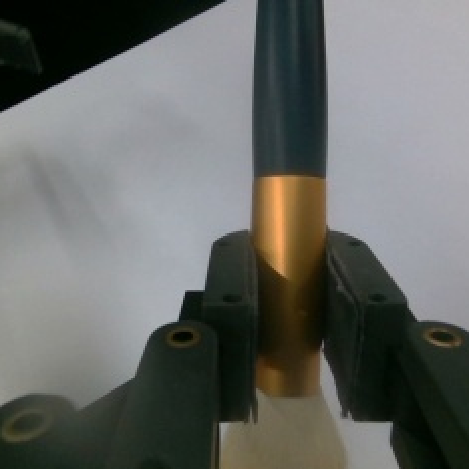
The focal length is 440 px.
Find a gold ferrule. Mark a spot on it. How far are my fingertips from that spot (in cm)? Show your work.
Where the fingertips would meet: pixel (281, 266), depth ≈ 11.2 cm
Gold ferrule: pixel (286, 216), depth ≈ 8.3 cm
Forward = object depth - fingertip depth = 8.3 - 11.2 = -2.9 cm
Right of the fingertips ≈ -0.1 cm
Down from the fingertips ≈ -1.1 cm
Total distance = sqrt(forward^2 + right^2 + down^2) = sqrt((-2.9)^2 + (-0.1)^2 + (-1.1)^2) = 3.1 cm
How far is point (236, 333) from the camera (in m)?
0.066
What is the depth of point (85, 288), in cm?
26.8
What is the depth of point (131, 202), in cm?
30.9
